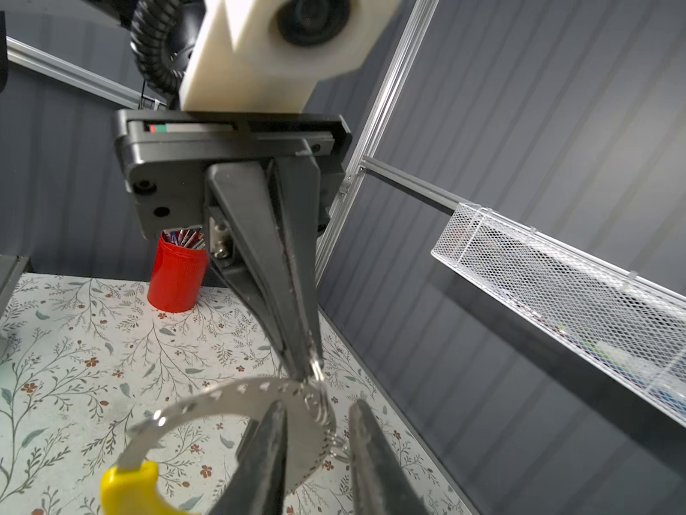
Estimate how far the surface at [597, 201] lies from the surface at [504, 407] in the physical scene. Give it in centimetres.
Just about 37.7 centimetres.

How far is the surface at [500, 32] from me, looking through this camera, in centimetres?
66.4 centimetres or so.

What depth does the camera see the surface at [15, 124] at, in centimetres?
That's 47.8 centimetres.

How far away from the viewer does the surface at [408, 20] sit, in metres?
About 0.811 metres.

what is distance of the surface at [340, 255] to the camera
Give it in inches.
It's 38.2 inches away.

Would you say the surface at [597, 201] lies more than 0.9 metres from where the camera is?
No

